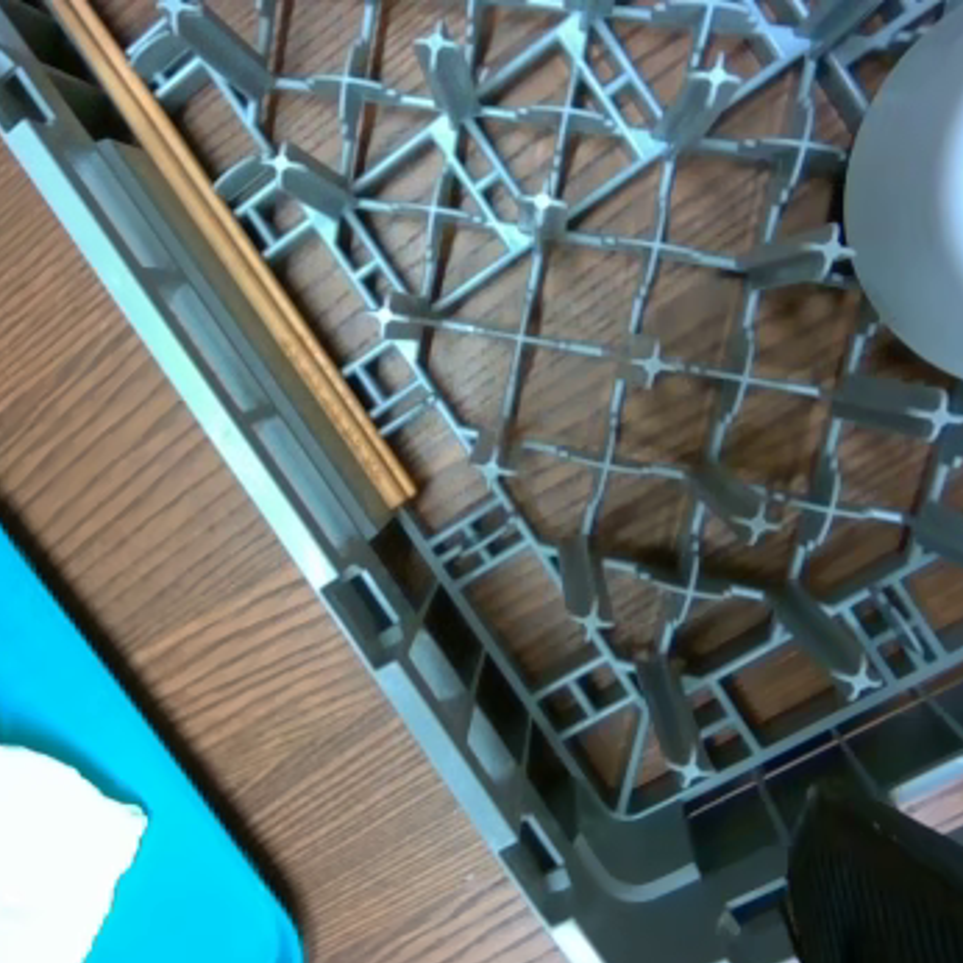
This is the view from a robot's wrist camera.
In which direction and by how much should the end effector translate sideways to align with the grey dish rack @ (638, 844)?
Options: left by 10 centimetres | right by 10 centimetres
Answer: right by 10 centimetres
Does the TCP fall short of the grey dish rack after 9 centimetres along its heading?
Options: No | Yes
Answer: Yes
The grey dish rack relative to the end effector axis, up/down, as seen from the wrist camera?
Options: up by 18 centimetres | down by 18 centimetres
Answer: down by 18 centimetres
